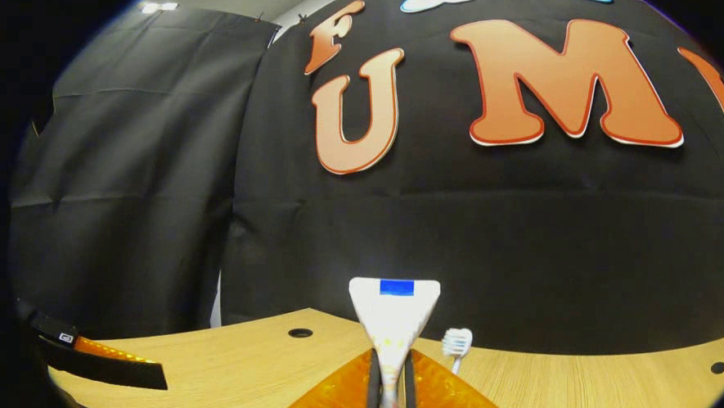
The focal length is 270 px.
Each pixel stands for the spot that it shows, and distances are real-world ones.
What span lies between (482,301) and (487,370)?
0.133 meters

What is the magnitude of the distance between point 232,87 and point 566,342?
1.247 meters

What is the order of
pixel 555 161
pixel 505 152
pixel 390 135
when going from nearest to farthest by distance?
pixel 555 161 → pixel 505 152 → pixel 390 135

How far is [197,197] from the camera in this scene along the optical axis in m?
0.727

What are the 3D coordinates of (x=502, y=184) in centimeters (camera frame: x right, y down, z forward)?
(20.8, -3.9, 35.0)

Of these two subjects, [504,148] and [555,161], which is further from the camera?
[504,148]

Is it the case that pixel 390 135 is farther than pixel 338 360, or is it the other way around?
pixel 390 135

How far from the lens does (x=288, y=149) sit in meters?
0.748

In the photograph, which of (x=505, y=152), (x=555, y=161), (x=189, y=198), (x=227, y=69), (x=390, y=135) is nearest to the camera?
(x=555, y=161)

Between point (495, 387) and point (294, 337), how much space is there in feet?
1.390

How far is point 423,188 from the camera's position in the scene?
0.447 meters

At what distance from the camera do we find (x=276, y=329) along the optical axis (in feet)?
1.750

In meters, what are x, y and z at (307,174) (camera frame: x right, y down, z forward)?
(-0.146, -0.090, 0.683)

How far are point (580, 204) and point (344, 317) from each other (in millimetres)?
572

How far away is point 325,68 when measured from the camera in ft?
2.170

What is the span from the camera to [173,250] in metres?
0.636

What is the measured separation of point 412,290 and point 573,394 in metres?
0.316

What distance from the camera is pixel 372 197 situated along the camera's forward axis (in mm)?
529

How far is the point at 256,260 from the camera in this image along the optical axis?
0.764 m

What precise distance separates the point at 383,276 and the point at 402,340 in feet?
1.317

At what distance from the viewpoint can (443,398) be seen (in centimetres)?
7.3

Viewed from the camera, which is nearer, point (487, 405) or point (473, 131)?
point (487, 405)

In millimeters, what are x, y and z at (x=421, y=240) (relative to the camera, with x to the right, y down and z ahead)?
(106, 72, 449)
